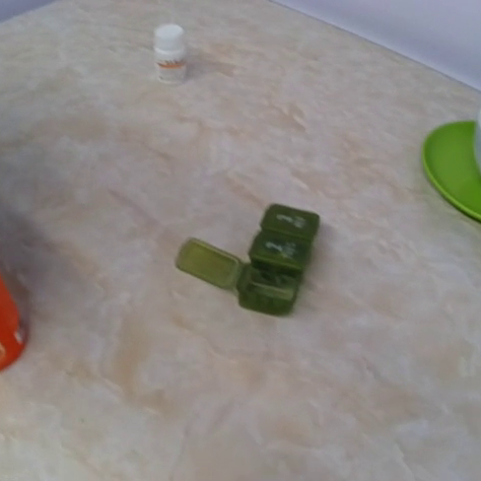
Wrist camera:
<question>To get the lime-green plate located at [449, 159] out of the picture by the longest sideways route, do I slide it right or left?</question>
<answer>Left.</answer>
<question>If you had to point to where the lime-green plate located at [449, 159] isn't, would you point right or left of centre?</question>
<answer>Left.</answer>
